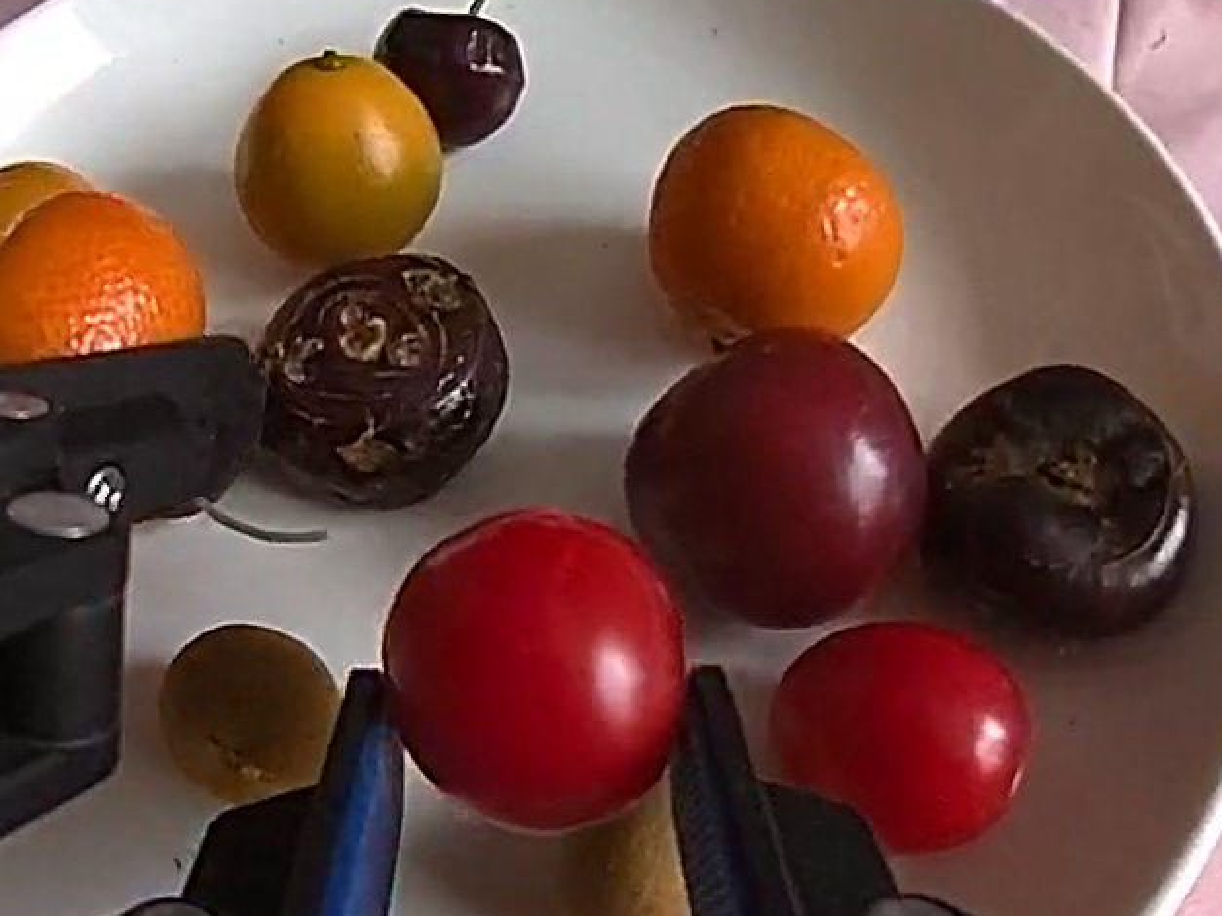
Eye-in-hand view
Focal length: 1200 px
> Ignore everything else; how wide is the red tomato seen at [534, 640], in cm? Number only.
2.8
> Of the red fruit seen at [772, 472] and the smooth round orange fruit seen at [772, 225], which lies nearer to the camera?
red fruit
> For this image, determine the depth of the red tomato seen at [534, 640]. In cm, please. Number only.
10.7
